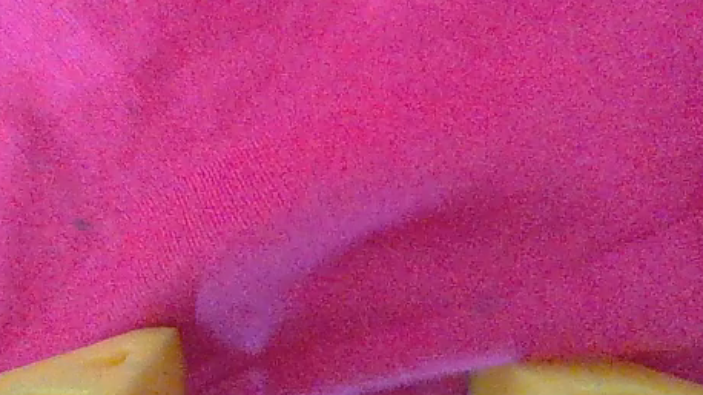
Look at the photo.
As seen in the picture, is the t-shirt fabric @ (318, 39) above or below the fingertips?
above

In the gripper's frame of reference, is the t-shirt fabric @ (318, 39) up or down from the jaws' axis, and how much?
up: 45 millimetres

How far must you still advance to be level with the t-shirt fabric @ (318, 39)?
about 17 millimetres

